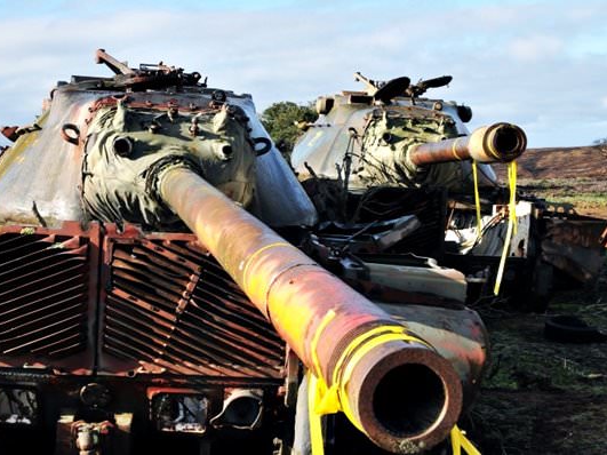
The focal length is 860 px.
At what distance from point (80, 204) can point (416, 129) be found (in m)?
6.62

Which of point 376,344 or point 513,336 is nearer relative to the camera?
point 376,344

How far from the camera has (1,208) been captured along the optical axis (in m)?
6.09

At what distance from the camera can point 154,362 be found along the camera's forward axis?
460cm

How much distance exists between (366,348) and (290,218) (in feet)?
13.4

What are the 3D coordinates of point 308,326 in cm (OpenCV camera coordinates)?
(1, 29, 250)

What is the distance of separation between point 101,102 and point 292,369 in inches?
102

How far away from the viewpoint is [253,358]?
4.65 m

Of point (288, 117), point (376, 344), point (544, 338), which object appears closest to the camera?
point (376, 344)

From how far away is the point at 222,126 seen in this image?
5576mm

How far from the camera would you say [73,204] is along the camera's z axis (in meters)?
5.67

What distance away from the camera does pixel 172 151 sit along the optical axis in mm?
5268

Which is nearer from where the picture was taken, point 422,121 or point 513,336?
point 513,336

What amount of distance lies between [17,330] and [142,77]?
2701 millimetres

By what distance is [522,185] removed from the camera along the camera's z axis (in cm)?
2799

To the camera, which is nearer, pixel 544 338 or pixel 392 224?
pixel 392 224

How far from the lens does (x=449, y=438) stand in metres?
4.25

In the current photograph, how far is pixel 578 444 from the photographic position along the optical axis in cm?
605

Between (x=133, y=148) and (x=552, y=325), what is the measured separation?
6.00 metres

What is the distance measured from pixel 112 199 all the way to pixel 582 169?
34469 millimetres

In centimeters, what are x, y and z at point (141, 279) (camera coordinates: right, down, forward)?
(-86, 28, 453)

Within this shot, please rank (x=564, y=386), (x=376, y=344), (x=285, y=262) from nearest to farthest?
(x=376, y=344) → (x=285, y=262) → (x=564, y=386)

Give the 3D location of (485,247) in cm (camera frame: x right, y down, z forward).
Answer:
(238, 26, 1123)
